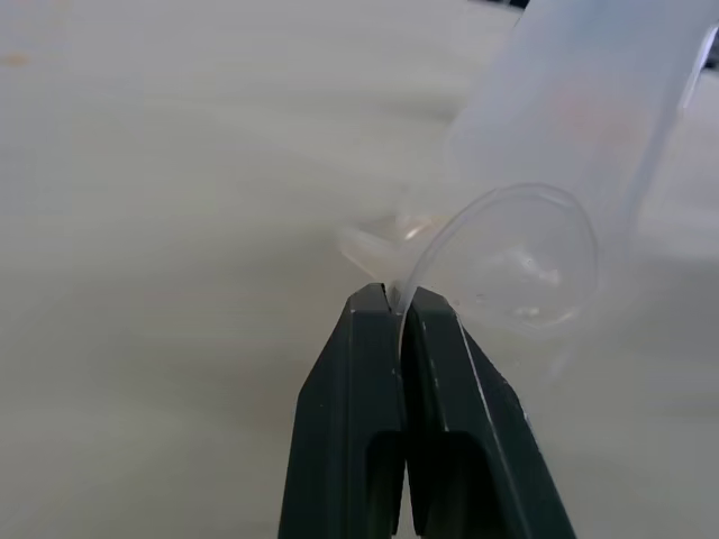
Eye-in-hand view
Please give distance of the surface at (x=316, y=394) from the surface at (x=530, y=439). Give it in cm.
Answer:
approximately 3.0 cm
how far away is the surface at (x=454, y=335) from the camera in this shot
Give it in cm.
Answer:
approximately 7.2 cm
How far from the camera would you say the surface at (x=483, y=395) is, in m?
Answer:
approximately 0.063 m
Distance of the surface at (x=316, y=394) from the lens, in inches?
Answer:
approximately 2.5 in
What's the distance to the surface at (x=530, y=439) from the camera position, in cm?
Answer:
approximately 6.0 cm
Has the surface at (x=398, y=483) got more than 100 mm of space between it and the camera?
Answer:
no
